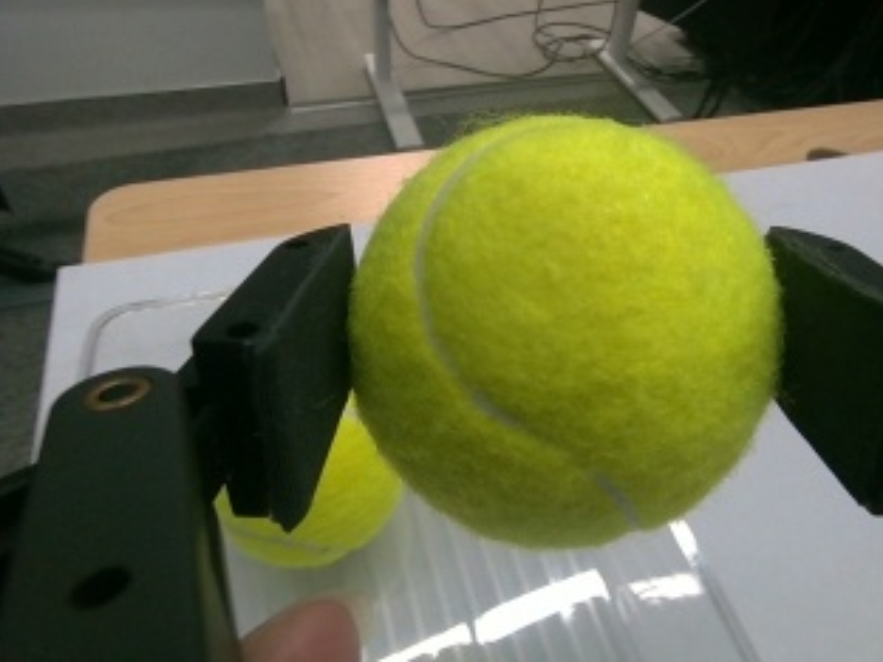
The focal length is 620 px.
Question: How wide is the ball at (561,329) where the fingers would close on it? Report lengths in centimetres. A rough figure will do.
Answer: It measures about 7 centimetres.

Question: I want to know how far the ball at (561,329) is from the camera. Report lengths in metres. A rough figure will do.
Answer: It's roughly 0.08 metres from the lens.

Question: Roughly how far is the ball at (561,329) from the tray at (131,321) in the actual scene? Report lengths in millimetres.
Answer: About 188 millimetres.

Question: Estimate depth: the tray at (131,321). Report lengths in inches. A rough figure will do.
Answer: Looks like 8 inches.

